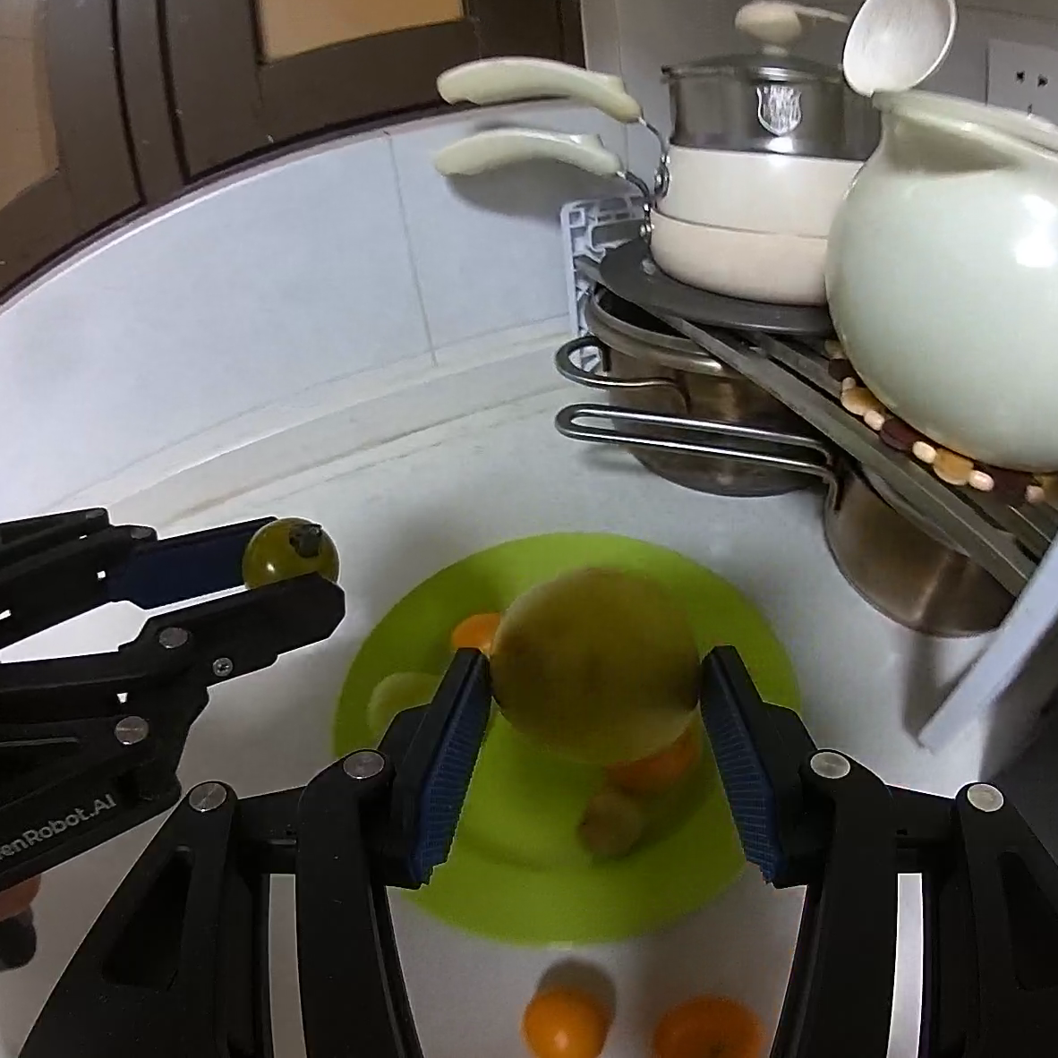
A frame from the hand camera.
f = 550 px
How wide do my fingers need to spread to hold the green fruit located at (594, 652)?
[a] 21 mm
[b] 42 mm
[b] 42 mm

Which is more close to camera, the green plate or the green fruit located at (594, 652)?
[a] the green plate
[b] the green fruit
[b] the green fruit

